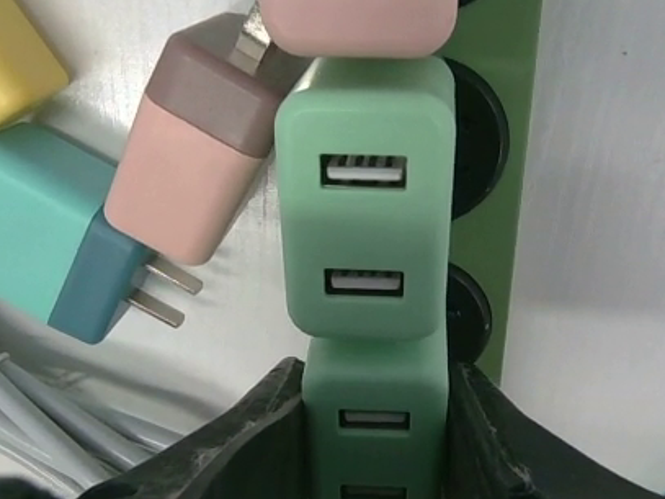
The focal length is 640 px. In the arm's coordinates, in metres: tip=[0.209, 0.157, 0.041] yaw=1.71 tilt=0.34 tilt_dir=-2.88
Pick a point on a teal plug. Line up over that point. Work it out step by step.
Teal plug: pixel (368, 126)
Where the gripper would land: (377, 370)
Offset right in the image ≈ 0.001 m
Offset up in the image ≈ 0.066 m
Image right, in the arm's axes = (cos(yaw), sin(yaw)) = (cos(1.71), sin(1.71)) = (-0.139, 0.990)
Image up, in the arm's axes = (-sin(yaw), cos(yaw)) = (-0.990, -0.139)
Move = offset right · image right + offset up · image up = 0.001 · (-0.139, 0.990) + 0.066 · (-0.990, -0.139) = (-0.065, -0.008) m
Target = tip + move = (0.209, 0.157) + (-0.065, -0.008) = (0.144, 0.149) m
Length of the move = √((-0.065)² + (-0.008)²) = 0.065 m
Lined up before moving (within 0.02 m)? 0.065 ≥ 0.02, so no
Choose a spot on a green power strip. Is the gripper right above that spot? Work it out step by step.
Green power strip: pixel (495, 36)
Where the gripper would land: (377, 370)
Offset right in the image ≈ 0.023 m
Offset up in the image ≈ 0.070 m
Image right, in the arm's axes = (cos(yaw), sin(yaw)) = (cos(1.71), sin(1.71)) = (-0.139, 0.990)
Image up, in the arm's axes = (-sin(yaw), cos(yaw)) = (-0.990, -0.139)
Move = offset right · image right + offset up · image up = 0.023 · (-0.139, 0.990) + 0.070 · (-0.990, -0.139) = (-0.072, 0.013) m
Target = tip + move = (0.209, 0.157) + (-0.072, 0.013) = (0.137, 0.170) m
Length of the move = √((-0.072)² + 0.013²) = 0.073 m
Lined up (within 0.02 m)? 0.073 ≥ 0.02, so no
